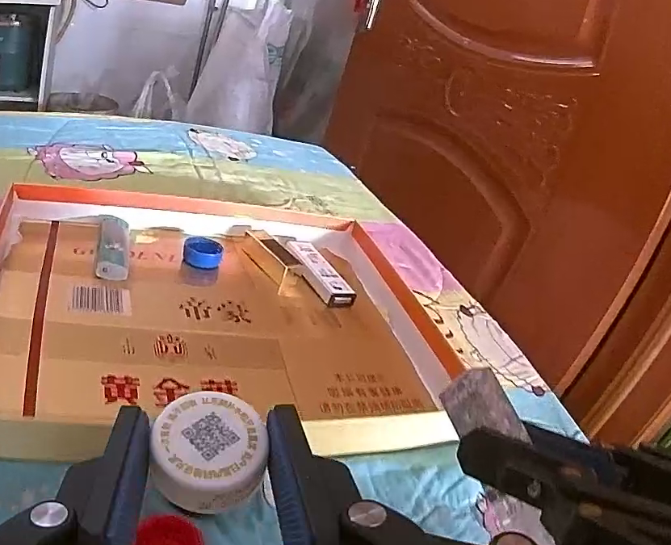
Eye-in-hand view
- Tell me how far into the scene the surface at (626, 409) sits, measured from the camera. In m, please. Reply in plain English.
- The surface at (626, 409) lies at roughly 0.598 metres from the camera.
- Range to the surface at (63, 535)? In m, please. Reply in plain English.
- In this image, the depth of the surface at (63, 535) is roughly 0.065 metres.
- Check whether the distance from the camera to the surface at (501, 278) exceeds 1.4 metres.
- no
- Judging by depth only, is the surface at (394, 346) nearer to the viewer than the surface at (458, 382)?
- no
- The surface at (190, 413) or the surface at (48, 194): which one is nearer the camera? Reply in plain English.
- Between the surface at (190, 413) and the surface at (48, 194), the lens is nearest to the surface at (190, 413).
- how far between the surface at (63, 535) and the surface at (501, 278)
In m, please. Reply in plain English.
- The actual distance between the surface at (63, 535) and the surface at (501, 278) is close to 0.772 metres.
